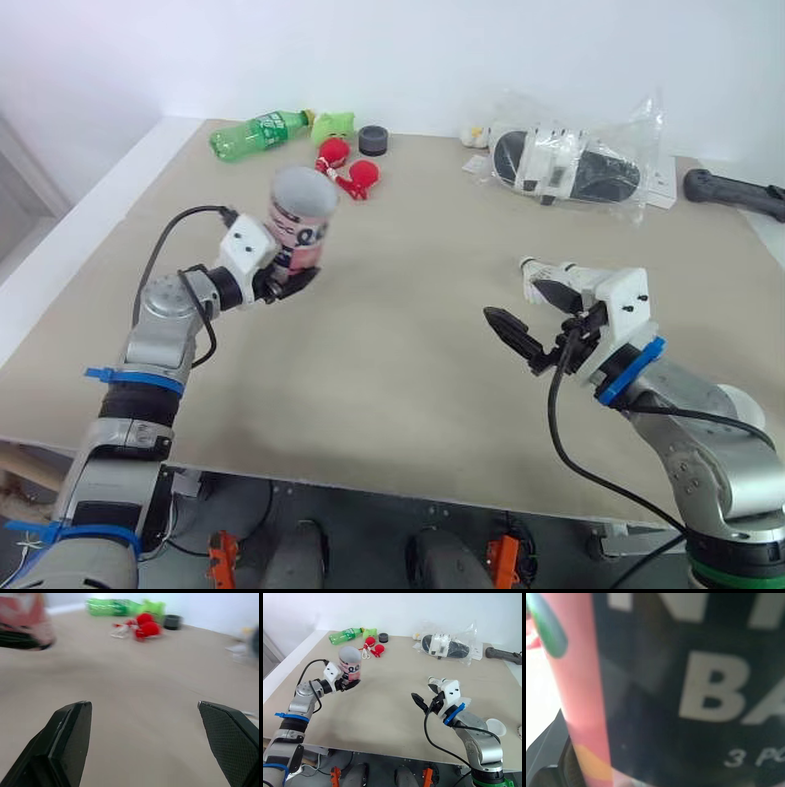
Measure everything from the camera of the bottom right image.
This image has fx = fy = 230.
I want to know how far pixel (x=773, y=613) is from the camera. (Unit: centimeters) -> 5 cm.
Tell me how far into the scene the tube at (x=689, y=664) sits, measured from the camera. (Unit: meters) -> 0.05 m.
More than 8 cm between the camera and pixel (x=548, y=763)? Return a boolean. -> False
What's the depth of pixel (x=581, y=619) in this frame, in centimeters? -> 5 cm.
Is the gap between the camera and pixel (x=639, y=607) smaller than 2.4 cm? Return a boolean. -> False
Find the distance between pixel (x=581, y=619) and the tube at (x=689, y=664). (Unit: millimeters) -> 28 mm.
